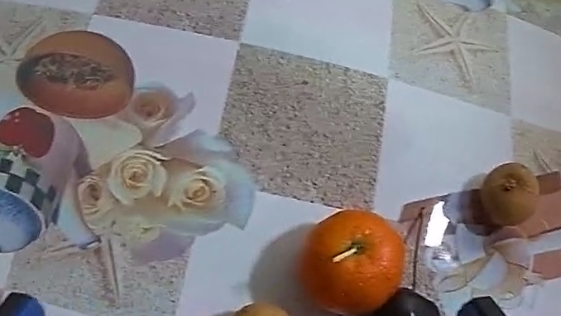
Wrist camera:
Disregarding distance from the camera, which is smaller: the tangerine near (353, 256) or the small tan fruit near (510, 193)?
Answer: small tan fruit
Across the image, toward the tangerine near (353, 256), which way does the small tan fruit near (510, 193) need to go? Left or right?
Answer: left
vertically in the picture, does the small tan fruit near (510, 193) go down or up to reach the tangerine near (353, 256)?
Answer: down
